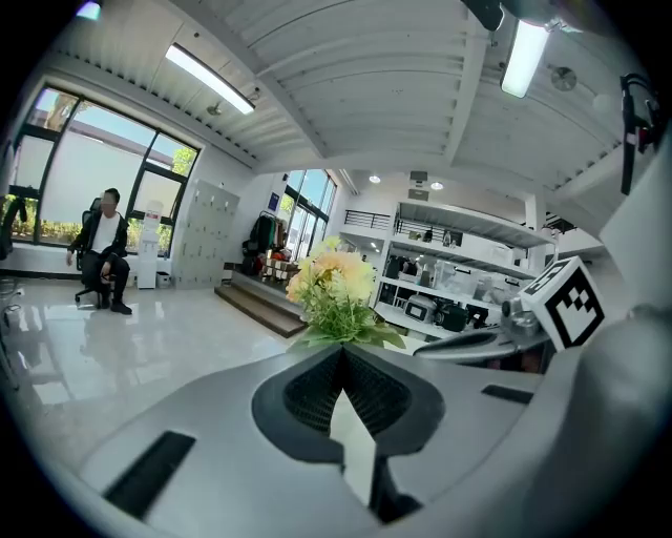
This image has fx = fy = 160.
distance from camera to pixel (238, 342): 1.45m
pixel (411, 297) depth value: 1.63m
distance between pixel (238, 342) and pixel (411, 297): 1.93m
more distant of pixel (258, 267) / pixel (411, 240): pixel (258, 267)
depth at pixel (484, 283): 1.20m
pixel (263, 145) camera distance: 2.41m
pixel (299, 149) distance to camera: 2.46m
